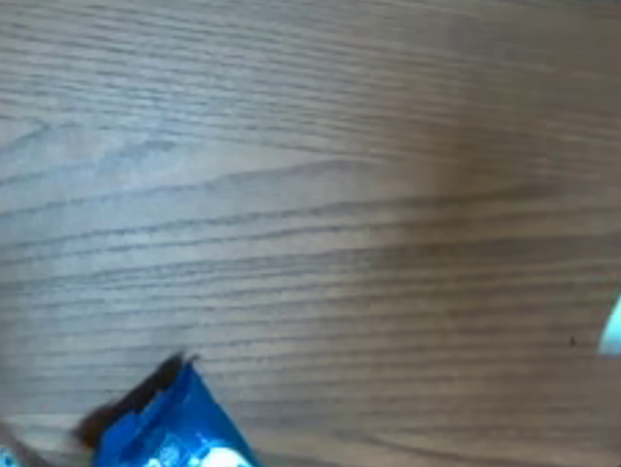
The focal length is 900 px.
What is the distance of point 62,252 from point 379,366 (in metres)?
0.152

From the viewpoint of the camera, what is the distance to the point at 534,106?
452 mm

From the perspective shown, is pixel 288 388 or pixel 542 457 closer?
pixel 288 388

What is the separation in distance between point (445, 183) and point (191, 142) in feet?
0.399

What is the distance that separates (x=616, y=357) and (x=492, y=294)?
0.072m

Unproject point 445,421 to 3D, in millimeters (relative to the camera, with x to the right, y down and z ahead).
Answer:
(58, 85, 433)

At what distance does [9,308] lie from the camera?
0.354 m

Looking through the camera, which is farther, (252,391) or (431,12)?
(431,12)

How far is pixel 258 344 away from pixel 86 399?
0.078 metres

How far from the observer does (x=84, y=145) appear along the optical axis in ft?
1.204

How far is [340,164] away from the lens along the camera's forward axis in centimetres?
41.3

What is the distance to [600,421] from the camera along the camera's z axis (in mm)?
465

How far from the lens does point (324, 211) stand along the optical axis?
1.343ft

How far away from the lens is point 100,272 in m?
0.370

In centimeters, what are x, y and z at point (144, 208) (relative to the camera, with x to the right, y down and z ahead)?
(-7.1, -1.0, 37.7)

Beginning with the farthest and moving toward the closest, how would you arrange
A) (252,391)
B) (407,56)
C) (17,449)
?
(407,56) > (252,391) > (17,449)

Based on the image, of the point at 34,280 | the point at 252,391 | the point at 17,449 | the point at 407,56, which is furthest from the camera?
the point at 407,56

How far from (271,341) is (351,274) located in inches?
1.86

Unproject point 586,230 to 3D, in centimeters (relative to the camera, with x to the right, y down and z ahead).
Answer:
(12.6, -0.2, 46.2)

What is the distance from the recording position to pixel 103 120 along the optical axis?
370 millimetres

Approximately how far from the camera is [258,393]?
397mm

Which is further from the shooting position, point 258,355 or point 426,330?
point 426,330

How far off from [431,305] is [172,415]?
13.7cm
